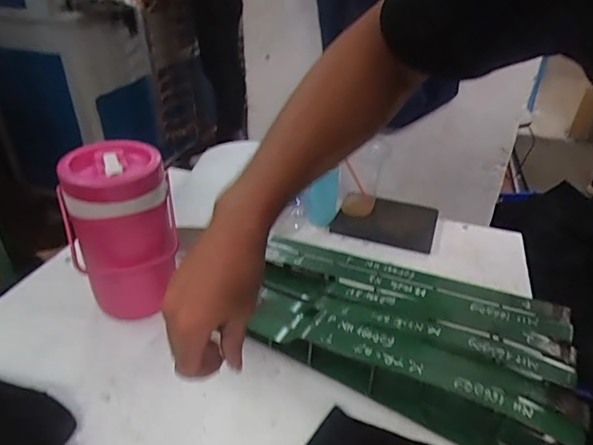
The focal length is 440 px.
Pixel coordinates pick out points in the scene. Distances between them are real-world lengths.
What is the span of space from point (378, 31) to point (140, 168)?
1.179 feet

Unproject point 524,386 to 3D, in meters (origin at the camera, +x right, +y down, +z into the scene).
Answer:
(0.256, 0.184, 0.492)

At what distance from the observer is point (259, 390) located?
592 mm

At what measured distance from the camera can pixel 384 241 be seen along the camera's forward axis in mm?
891

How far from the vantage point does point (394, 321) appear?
0.594m

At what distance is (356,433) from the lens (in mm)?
542

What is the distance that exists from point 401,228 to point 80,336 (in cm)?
62.1

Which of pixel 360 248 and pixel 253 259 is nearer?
pixel 253 259

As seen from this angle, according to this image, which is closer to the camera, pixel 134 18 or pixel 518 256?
pixel 518 256

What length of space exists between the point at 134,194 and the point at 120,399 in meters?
0.271

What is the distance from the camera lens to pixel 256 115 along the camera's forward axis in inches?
41.92

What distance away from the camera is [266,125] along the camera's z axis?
3.613ft

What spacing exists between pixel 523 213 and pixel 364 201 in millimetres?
663

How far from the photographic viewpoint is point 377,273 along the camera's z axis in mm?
683

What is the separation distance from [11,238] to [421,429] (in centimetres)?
184.6

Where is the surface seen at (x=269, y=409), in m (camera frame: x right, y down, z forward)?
(-0.035, 0.242, 0.567)

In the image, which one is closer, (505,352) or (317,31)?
(505,352)

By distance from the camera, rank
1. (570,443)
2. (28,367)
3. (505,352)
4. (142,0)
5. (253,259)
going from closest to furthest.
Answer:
(253,259), (570,443), (505,352), (28,367), (142,0)

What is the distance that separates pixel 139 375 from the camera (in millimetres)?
611

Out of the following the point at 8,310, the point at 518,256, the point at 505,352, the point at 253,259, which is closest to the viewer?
the point at 253,259

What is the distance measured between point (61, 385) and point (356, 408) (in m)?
0.389

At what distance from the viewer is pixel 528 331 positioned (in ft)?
1.799

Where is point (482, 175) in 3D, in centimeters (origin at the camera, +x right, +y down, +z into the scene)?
(43.2, -10.8, 101.6)
